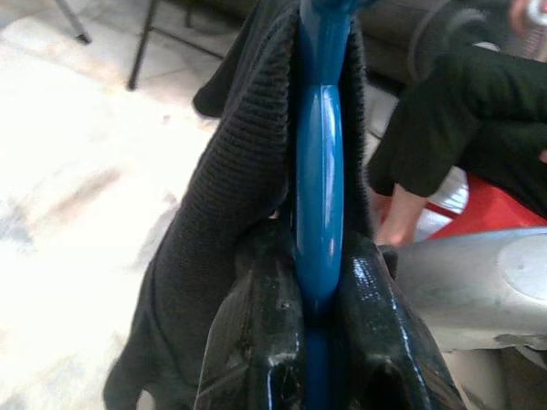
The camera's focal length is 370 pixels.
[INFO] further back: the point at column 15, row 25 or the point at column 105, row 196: point at column 15, row 25
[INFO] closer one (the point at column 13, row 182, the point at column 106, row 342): point at column 106, row 342
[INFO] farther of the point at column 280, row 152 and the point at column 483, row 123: point at column 483, row 123
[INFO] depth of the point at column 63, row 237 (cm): 82.2
